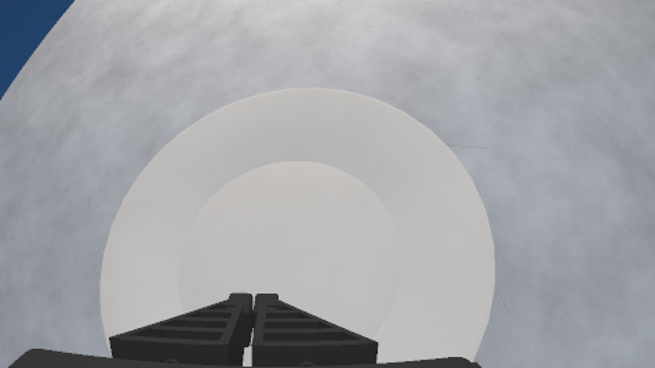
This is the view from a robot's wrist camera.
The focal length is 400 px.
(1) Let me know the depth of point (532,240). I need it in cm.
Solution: 24.0 cm
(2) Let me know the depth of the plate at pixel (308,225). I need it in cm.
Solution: 26.2 cm
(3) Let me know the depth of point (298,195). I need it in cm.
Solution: 27.4 cm
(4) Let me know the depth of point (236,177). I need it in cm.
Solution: 28.8 cm
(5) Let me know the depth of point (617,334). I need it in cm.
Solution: 20.0 cm
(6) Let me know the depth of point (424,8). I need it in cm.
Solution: 35.7 cm
